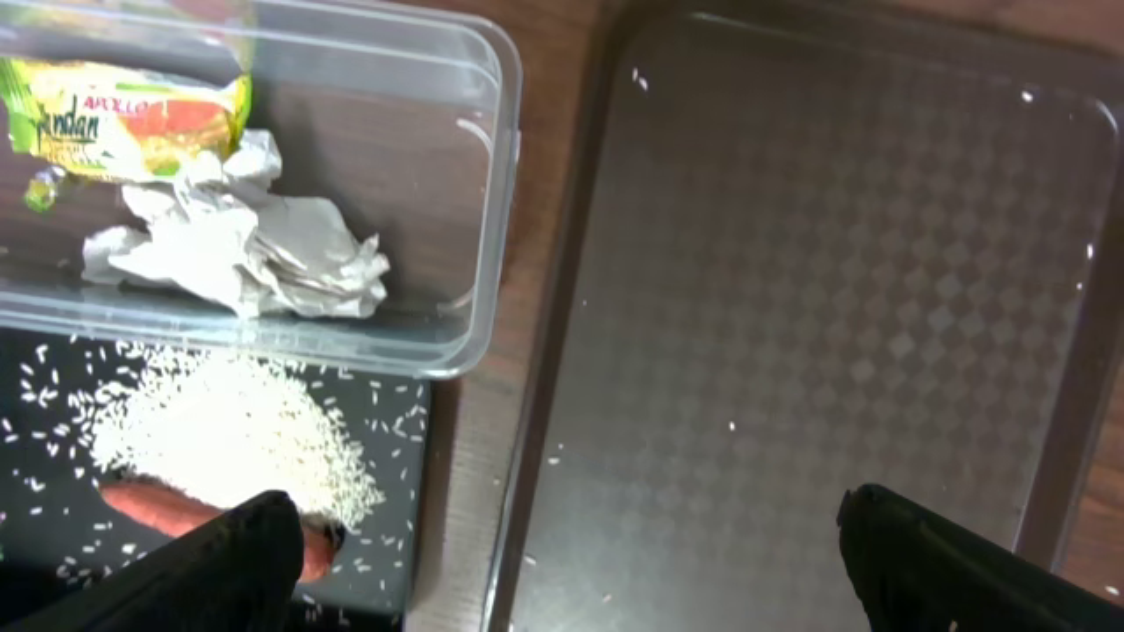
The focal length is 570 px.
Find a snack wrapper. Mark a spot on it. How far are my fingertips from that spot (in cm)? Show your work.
Where the fingertips would meet: at (560, 518), depth ≈ 9.5 cm
Snack wrapper: at (118, 123), depth ≈ 27.9 cm
Ahead = object depth - fingertip depth = 27.9 - 9.5 = 18.4 cm
Right of the fingertips ≈ -22.0 cm
Down from the fingertips ≈ -12.9 cm
Total distance = sqrt(ahead^2 + right^2 + down^2) = sqrt(18.4^2 + (-22.0)^2 + (-12.9)^2) = 31.4 cm
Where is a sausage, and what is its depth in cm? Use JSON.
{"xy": [169, 511], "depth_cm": 30.9}
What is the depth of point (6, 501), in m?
0.317
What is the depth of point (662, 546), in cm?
32.1
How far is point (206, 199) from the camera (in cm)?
25.8
